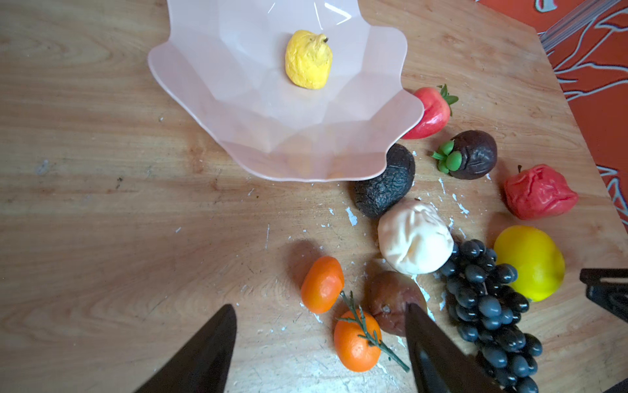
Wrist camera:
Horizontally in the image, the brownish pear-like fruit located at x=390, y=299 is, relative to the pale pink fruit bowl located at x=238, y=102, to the right.
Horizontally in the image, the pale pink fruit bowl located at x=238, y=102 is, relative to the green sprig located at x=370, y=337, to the left.
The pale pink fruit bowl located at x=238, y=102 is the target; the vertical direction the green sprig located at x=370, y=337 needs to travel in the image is up.
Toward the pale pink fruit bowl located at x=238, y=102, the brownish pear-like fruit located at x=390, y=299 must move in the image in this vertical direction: up.
